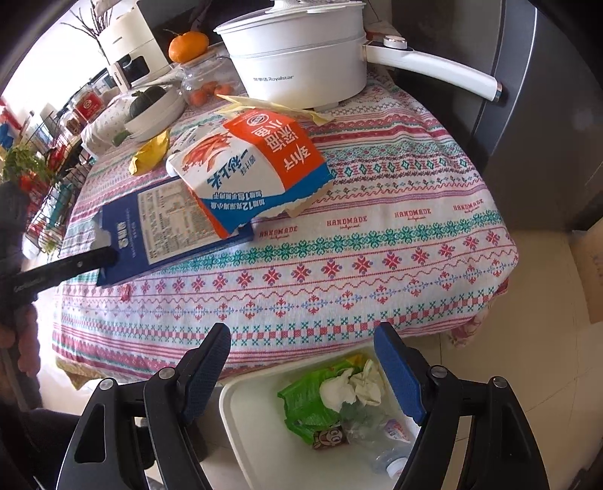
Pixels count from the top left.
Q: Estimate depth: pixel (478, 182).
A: around 20.2 cm
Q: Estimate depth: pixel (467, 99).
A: around 25.8 cm
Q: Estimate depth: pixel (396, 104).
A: around 27.6 cm
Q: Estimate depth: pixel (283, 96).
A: around 27.3 cm
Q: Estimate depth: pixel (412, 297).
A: around 17.7 cm
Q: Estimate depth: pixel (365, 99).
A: around 29.9 cm
